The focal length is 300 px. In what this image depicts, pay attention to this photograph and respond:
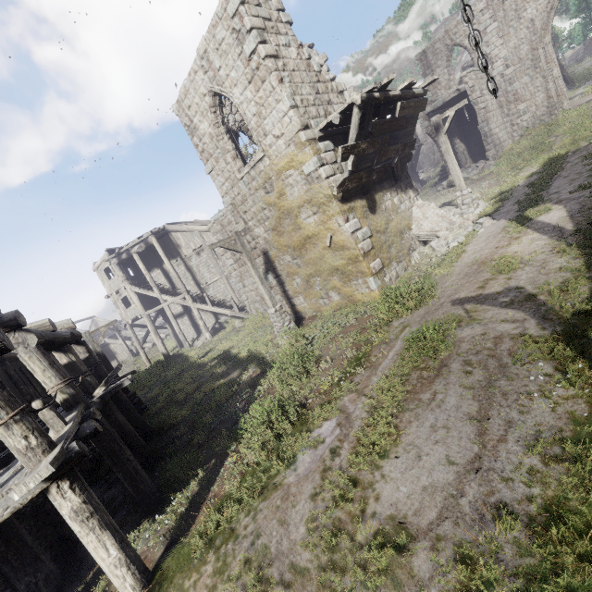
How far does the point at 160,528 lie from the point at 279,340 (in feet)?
22.7

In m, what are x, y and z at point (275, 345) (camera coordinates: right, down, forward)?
(-0.99, 2.36, 14.14)

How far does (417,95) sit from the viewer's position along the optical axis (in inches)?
447

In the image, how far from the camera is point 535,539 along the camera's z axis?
2.77m

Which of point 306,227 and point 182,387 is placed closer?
point 306,227

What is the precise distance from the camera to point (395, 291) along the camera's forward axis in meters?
8.59

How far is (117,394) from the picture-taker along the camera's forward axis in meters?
10.8

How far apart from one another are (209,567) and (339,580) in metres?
2.16

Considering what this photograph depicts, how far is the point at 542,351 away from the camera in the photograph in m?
4.82

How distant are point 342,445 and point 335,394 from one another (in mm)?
1561

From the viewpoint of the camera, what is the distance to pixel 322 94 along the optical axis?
10906 mm

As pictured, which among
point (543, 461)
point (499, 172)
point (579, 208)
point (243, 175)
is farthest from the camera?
point (499, 172)

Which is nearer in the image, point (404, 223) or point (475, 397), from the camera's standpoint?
point (475, 397)

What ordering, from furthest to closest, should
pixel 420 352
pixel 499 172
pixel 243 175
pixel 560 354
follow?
pixel 499 172 → pixel 243 175 → pixel 420 352 → pixel 560 354

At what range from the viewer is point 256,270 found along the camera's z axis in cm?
1254

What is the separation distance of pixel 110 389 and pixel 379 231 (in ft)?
33.6

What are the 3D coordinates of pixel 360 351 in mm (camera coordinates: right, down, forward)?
(1746, 1520, 8039)

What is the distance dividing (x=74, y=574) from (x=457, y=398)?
8.54 meters

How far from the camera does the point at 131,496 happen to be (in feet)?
25.2

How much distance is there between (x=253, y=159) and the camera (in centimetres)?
1180

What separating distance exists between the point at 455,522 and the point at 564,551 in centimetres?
91

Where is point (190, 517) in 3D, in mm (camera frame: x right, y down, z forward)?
(-2193, 4587, 6129)
